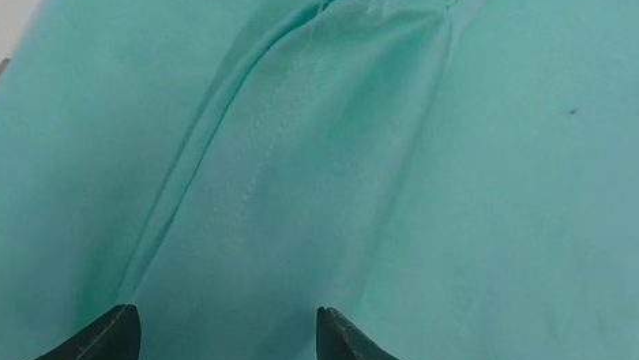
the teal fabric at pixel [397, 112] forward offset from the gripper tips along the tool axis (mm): 57
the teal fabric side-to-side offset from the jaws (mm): right: 53
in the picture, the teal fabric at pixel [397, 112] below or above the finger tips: above
